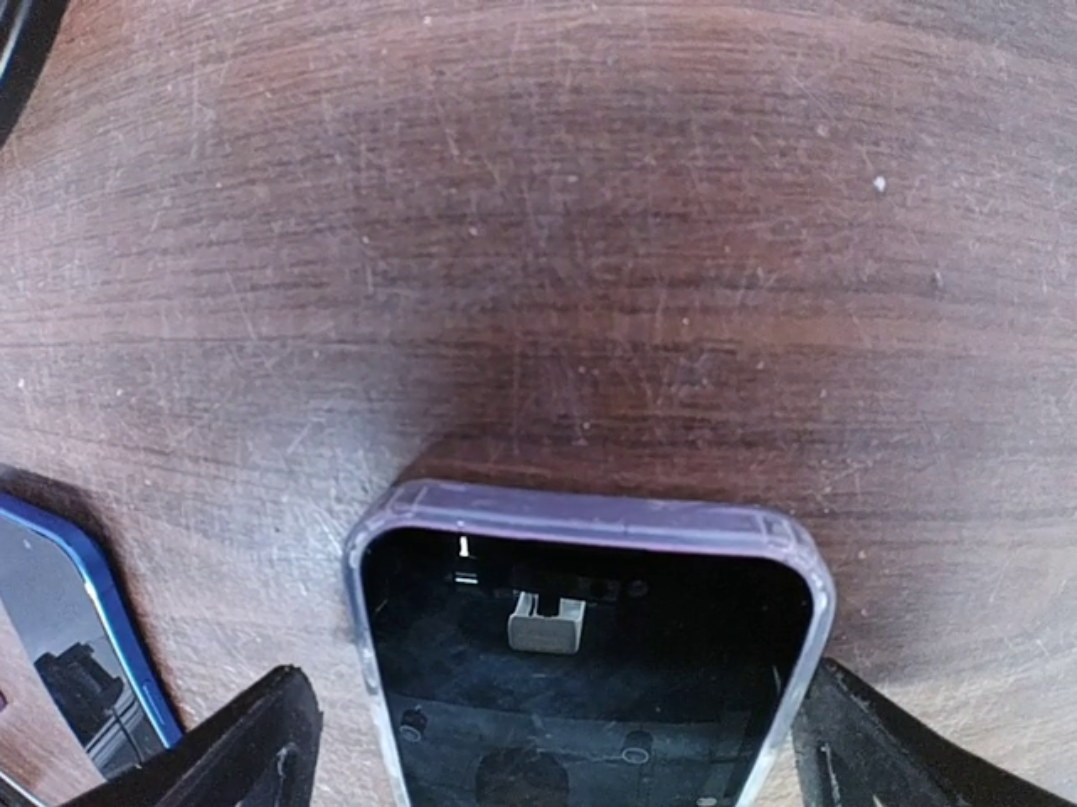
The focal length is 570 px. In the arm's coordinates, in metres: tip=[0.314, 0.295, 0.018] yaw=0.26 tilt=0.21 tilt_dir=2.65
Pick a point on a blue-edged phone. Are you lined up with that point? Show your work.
Blue-edged phone: pixel (76, 597)
Spot straight below the gripper: (556, 705)
Offset right in the picture ≈ -0.121 m
Offset up in the picture ≈ 0.004 m
Picture right, in the arm's axes = (cos(yaw), sin(yaw)) = (cos(0.26), sin(0.26)) = (0.966, 0.257)
Picture up, in the arm's axes = (-sin(yaw), cos(yaw)) = (-0.257, 0.966)
Move = offset right × picture right + offset up × picture up = -0.121 × (0.966, 0.257) + 0.004 × (-0.257, 0.966) = (-0.118, -0.027) m
Target = tip + move = (0.314, 0.295) + (-0.118, -0.027) = (0.196, 0.268) m
Distance to move = √((-0.118)² + (-0.027)²) = 0.121 m
Lined up (within 0.02 m)? 0.121 ≥ 0.02, so no
